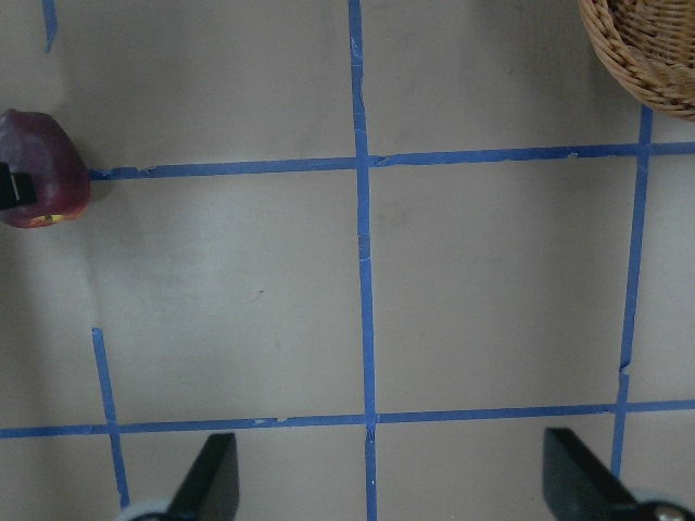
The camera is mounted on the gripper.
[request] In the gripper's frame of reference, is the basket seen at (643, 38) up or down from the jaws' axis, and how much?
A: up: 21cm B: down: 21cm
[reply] A: up: 21cm
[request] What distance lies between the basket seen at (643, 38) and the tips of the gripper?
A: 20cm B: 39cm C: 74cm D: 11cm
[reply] B: 39cm
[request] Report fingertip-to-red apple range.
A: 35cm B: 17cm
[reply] A: 35cm
